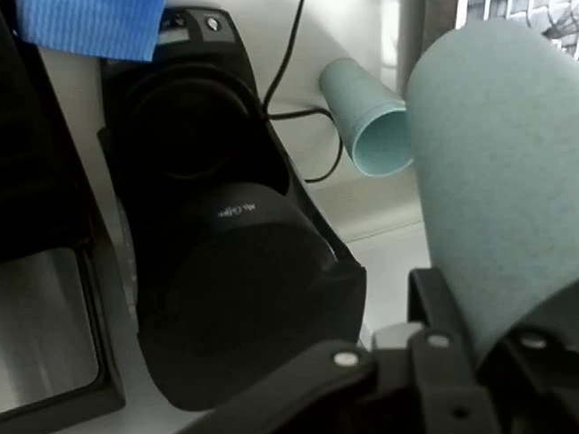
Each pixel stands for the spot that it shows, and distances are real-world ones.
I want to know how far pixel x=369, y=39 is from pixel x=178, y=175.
From pixel x=369, y=39 to pixel x=178, y=175 it is 11.1 inches.
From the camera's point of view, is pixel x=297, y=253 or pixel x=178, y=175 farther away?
Between pixel x=178, y=175 and pixel x=297, y=253, the more distant from the lens is pixel x=178, y=175.
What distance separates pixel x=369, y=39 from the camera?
Measured from the camera, pixel x=369, y=39 is 31.2 inches away.
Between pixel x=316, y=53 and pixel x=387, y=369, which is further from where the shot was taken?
For pixel x=387, y=369 versus pixel x=316, y=53, the deeper object is pixel x=316, y=53.
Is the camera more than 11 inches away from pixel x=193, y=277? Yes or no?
Yes.
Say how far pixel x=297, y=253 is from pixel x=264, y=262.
From pixel x=297, y=253 to pixel x=264, y=262 it is 1.1 inches.
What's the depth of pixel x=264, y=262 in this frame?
Relative to the camera, pixel x=264, y=262 sits at a depth of 21.3 inches.
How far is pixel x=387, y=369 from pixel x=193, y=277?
distance from pixel x=387, y=369 to pixel x=193, y=277 is roughly 16.3 inches
